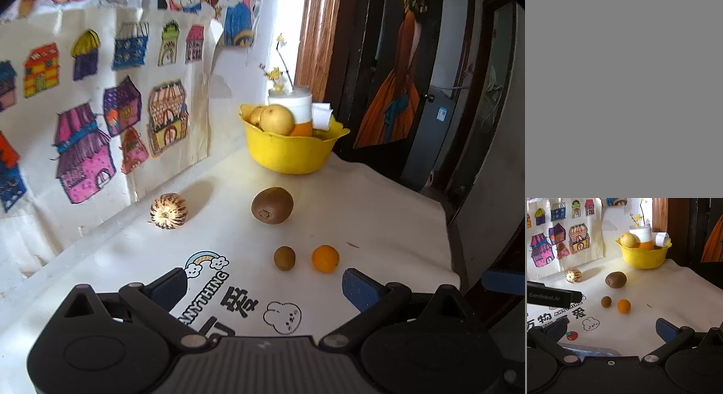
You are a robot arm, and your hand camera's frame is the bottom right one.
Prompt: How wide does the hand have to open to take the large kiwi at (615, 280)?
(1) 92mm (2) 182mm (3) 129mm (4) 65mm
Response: 4

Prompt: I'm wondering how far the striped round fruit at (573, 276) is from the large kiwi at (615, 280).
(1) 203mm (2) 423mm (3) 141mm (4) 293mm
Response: 3

